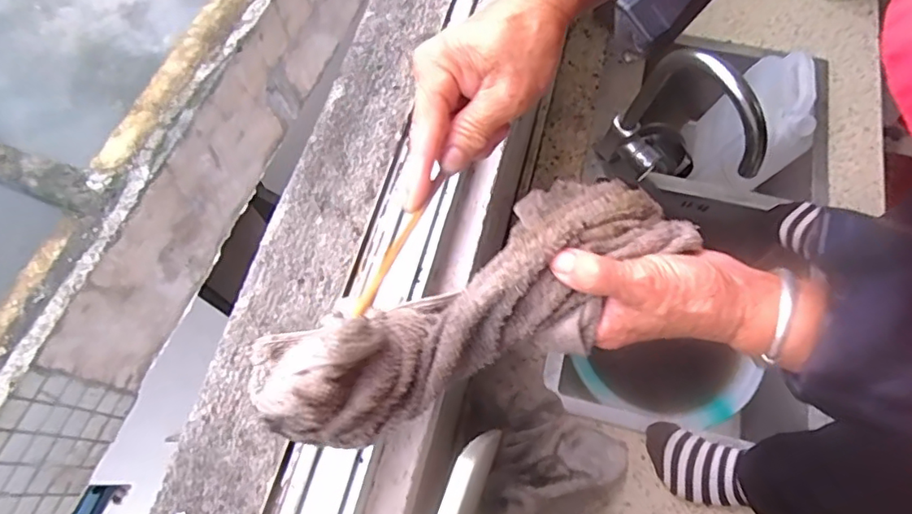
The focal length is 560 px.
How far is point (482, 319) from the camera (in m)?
0.287
